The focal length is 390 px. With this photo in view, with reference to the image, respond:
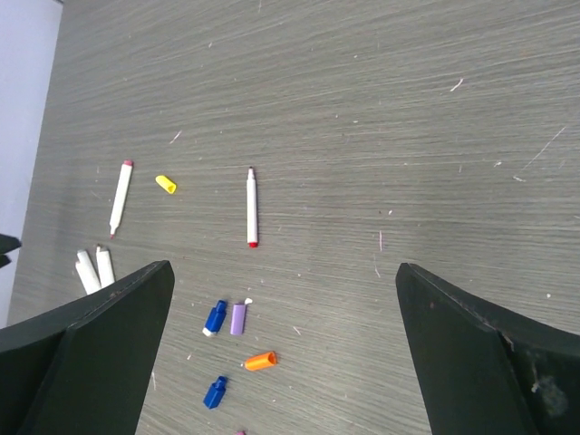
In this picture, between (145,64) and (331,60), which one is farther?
(145,64)

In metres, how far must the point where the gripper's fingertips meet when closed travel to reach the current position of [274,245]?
0.240

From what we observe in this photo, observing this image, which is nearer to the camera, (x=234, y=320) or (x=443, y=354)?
(x=443, y=354)

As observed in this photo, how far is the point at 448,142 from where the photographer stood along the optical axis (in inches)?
11.99

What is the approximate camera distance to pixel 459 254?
28.8cm

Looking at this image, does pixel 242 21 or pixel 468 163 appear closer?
pixel 468 163

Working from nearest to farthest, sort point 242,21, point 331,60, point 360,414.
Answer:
1. point 360,414
2. point 331,60
3. point 242,21

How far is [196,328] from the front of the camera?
43.4 centimetres

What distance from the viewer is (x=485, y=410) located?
0.270ft

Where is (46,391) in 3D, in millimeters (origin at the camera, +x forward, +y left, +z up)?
(73, 46, -33)

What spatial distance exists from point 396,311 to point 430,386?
200mm

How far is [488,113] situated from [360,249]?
0.469ft

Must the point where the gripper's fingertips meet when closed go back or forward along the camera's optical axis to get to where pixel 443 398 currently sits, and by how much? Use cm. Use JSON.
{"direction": "back", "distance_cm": 4.5}

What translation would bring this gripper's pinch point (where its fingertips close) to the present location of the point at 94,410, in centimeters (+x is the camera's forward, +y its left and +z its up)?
(-5.9, 4.3, -2.5)

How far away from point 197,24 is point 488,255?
45.0 cm

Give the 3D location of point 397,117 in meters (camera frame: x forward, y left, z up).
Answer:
(0.333, -0.091, 0.085)

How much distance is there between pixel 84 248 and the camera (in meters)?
0.600

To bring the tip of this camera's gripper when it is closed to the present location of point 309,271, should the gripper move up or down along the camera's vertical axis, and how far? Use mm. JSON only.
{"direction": "down", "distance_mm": 30}

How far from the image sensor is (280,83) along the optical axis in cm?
41.4

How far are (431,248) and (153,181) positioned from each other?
37.0 centimetres

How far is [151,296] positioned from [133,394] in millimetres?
30

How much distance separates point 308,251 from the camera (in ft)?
1.194

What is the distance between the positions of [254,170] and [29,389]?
0.358m

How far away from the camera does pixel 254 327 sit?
15.28 inches

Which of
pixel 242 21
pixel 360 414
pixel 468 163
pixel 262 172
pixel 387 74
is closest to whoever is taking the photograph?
pixel 468 163

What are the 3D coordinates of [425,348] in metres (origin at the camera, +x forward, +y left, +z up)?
(0.117, -0.041, -0.039)

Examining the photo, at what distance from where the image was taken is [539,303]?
255 mm
